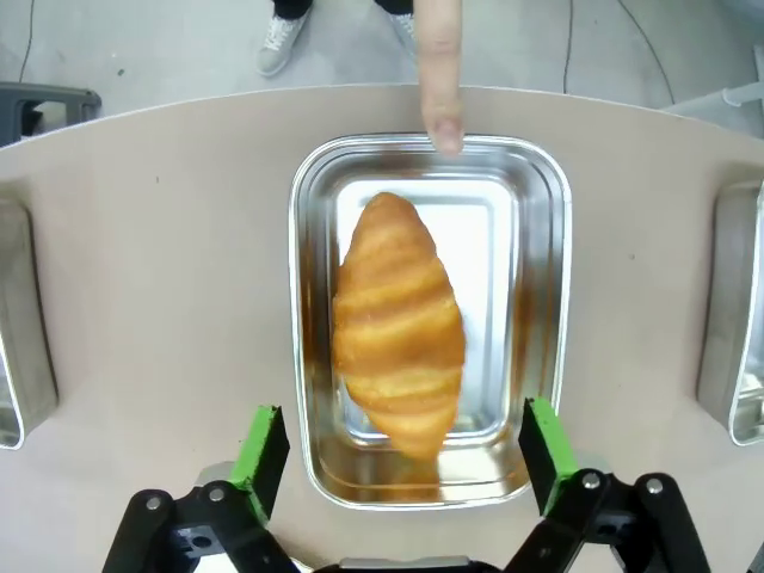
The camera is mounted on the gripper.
Longest visible extent of the bread?
(1) 5.1 inches
(2) 17.1 inches
(3) 9.4 inches
Answer:
(1)
the bread, width
(1) 5.0 inches
(2) 2.5 inches
Answer:
(2)
Compute the norm of the vector from the bread at pixel x=399, y=327 to the container at pixel x=542, y=299.
(1) 1.6 inches
(2) 3.0 inches
Answer:
(2)
